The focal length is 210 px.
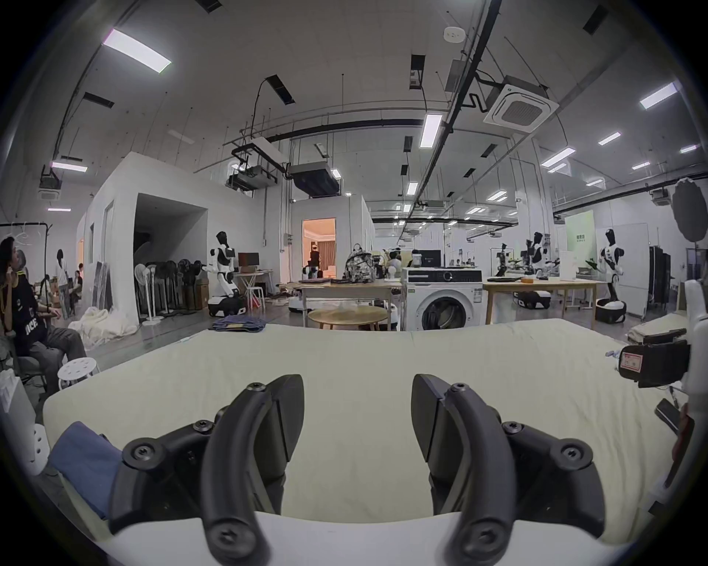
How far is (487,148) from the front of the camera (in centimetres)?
547.8

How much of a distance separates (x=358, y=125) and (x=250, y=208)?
13.030ft

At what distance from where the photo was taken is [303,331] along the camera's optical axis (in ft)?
3.240

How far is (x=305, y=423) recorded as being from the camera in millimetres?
362

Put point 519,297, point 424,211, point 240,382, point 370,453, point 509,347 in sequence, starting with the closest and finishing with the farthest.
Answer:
point 370,453 < point 240,382 < point 509,347 < point 519,297 < point 424,211

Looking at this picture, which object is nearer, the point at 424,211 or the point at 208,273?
the point at 208,273

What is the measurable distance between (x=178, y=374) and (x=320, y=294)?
129.9cm

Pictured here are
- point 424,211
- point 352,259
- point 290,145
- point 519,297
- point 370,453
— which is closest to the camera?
point 370,453

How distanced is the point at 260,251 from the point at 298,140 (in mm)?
3734

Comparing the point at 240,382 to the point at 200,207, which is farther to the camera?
the point at 200,207

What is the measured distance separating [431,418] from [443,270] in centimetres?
144.7

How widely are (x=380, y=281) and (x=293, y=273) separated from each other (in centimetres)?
533.6

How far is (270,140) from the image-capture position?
3584 mm

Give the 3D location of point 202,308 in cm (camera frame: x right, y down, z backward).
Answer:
(-333.1, 55.0, -382.6)

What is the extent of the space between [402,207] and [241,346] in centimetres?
826.5

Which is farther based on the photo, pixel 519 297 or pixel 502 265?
pixel 502 265

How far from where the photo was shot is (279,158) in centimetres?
406.6

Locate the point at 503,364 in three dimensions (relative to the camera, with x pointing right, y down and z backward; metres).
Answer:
(0.480, 0.263, -0.536)

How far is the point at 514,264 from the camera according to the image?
204.74 inches

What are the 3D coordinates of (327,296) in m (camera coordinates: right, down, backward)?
(-0.219, 0.108, -1.709)

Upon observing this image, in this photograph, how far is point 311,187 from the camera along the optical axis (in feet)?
17.988

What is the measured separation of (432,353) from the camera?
69.9cm

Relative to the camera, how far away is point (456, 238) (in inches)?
286.75
